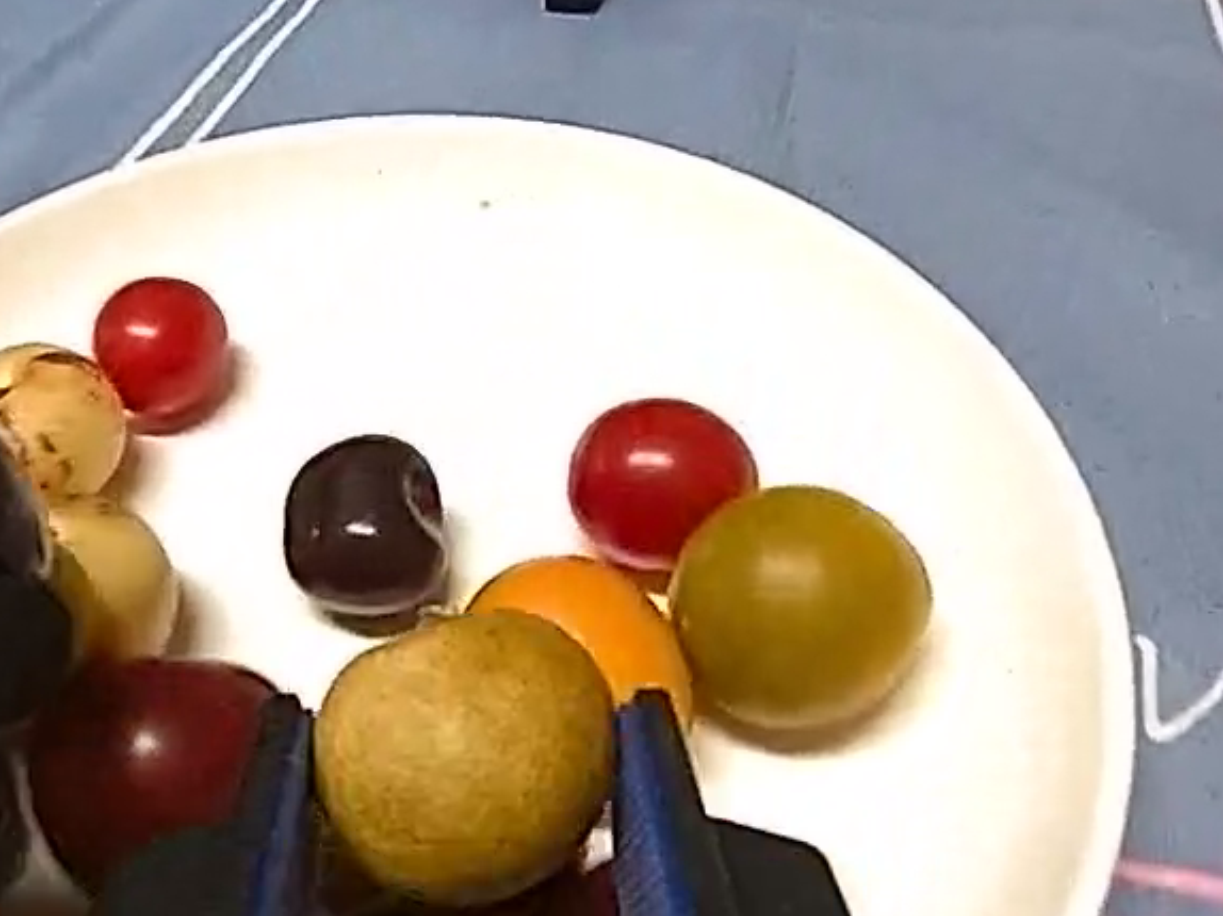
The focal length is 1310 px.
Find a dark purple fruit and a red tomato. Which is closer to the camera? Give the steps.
Dark purple fruit: at (367, 505), depth ≈ 21.9 cm
Red tomato: at (167, 344), depth ≈ 25.6 cm
Depths: 21.9 < 25.6
Closer: dark purple fruit
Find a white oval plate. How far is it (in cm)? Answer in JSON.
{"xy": [463, 286], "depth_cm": 28.6}
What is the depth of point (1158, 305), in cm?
27.2
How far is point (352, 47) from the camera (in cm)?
40.2
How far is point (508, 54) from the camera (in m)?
0.396
